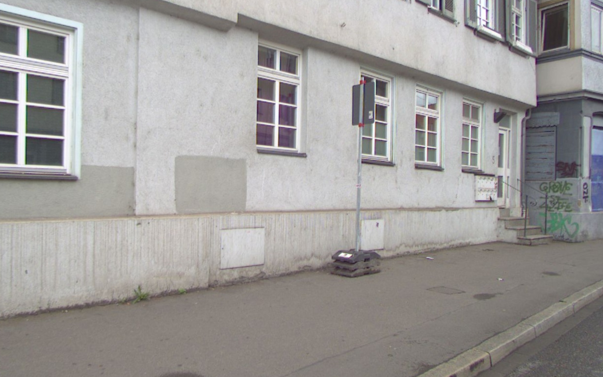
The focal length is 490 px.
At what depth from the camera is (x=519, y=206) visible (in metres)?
14.3

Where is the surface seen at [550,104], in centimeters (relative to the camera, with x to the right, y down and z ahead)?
(692, -228, 1496)

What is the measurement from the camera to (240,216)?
6.76 m

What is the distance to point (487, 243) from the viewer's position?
1222 cm

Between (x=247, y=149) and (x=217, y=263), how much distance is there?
1.64 meters

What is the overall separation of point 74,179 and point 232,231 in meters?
2.29

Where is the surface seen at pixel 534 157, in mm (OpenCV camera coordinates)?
(6666, -855, 15371)

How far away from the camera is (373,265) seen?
26.1ft

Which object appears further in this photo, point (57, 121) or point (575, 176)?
point (575, 176)

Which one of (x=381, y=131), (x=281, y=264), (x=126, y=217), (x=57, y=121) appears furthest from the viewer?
(x=381, y=131)

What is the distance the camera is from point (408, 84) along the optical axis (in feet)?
33.6

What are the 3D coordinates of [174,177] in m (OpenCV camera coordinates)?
(-1.62, -0.14, 6.05)

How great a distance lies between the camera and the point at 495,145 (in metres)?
13.2

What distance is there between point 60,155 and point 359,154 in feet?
18.0

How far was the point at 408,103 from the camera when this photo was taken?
1024 cm

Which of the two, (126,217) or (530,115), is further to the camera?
(530,115)

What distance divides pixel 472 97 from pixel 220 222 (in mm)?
8212

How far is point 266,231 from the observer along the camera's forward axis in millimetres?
7106

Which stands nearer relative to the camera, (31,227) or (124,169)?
(31,227)

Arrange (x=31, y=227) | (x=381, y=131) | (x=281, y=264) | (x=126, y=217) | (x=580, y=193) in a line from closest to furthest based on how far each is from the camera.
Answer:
(x=31, y=227) → (x=126, y=217) → (x=281, y=264) → (x=381, y=131) → (x=580, y=193)

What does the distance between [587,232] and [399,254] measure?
7235 mm

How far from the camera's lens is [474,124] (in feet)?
41.5

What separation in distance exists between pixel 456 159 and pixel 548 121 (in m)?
4.90
